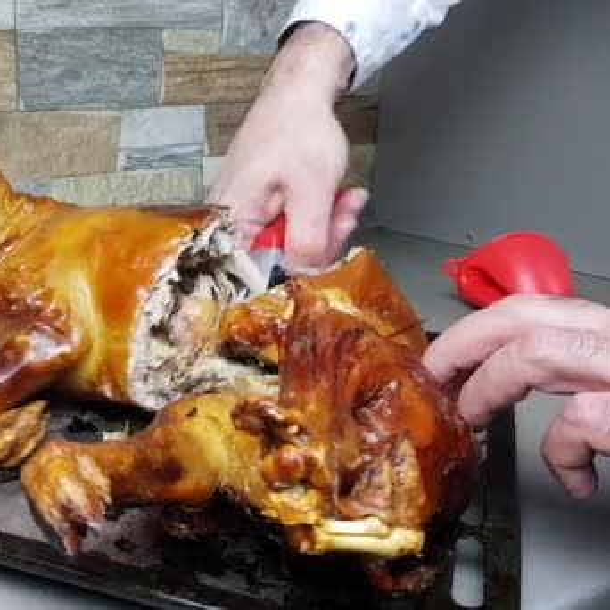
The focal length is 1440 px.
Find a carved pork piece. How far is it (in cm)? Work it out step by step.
Pixel: (296, 437)
Opposite edges: (25, 491), (450, 402)
Size in the image = √((450 - 25)² + (491 - 402)²) = 434 px
Real size ≈ 26.0 cm
Distance = focal length × real size / size in the image = 1440 × 26.0 / 434 = 86.3 cm
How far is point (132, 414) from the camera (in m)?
1.108
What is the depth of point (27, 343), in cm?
106.6
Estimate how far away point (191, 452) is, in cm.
88.9
